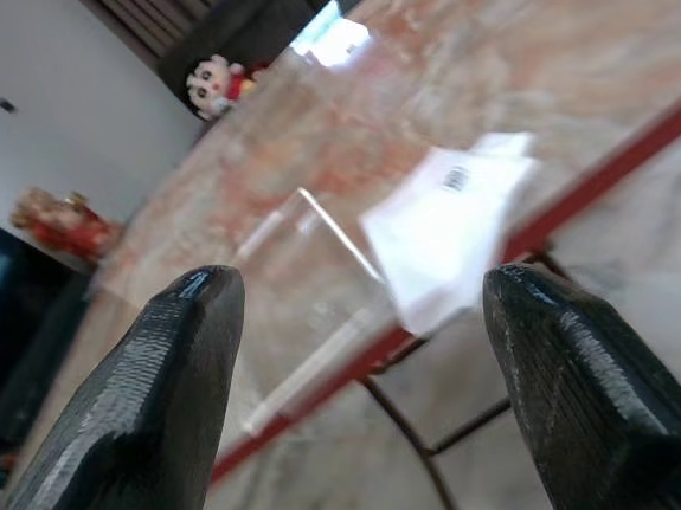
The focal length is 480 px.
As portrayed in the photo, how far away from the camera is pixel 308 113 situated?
0.579 meters

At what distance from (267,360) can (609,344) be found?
10.19 inches

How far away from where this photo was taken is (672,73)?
0.218 meters

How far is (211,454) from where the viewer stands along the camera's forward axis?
0.268ft

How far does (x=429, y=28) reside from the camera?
0.464m

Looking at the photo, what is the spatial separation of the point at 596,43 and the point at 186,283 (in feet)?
0.919

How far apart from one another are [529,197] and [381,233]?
0.092 meters

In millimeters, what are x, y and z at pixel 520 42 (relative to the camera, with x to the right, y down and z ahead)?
(123, -145, 328)

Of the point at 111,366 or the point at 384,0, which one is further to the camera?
the point at 384,0

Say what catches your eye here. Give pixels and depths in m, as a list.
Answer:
- paper scrap (450, 228): 0.253 m

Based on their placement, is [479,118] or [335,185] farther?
[335,185]

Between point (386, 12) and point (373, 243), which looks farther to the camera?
point (386, 12)

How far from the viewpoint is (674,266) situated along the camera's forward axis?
2.955ft

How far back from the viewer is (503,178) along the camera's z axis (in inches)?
9.78

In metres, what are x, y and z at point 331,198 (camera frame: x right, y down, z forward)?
(-0.008, -0.046, 0.388)

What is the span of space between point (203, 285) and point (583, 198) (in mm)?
199

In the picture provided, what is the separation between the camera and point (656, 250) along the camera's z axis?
0.944 metres

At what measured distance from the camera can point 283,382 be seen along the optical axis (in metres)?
0.273
